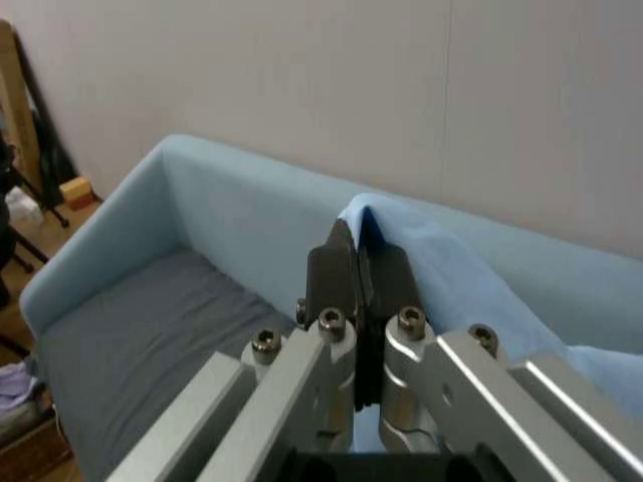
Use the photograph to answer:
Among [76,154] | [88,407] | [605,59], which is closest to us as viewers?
[605,59]

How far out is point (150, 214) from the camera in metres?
1.39

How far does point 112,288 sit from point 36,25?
1864mm

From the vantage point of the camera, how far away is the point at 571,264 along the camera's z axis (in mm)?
566

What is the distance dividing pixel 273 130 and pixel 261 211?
209mm

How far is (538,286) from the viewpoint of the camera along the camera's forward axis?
1.909 feet

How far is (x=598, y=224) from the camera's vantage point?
1.981ft

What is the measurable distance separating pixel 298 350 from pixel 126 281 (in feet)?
4.79

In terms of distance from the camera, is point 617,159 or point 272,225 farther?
point 272,225

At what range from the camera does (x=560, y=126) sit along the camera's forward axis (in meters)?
0.59

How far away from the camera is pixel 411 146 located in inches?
31.24

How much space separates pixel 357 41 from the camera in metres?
0.79

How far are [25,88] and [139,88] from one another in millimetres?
1950

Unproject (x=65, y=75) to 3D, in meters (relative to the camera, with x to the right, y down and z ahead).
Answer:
(-1.706, -0.836, 2.169)

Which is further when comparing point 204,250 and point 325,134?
point 204,250

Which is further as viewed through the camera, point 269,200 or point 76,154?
point 76,154

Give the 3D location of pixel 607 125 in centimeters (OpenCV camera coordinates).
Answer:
(48.8, -14.8, 54.9)

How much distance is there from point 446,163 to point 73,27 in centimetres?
213.0

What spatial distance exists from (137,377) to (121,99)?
52.81 inches

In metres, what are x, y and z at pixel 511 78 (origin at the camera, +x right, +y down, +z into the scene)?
(0.363, -0.231, 0.613)

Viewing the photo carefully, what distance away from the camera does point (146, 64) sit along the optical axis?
4.808ft

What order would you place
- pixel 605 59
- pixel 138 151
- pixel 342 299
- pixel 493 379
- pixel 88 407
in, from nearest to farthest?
1. pixel 493 379
2. pixel 342 299
3. pixel 605 59
4. pixel 88 407
5. pixel 138 151

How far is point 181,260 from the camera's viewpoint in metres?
1.41
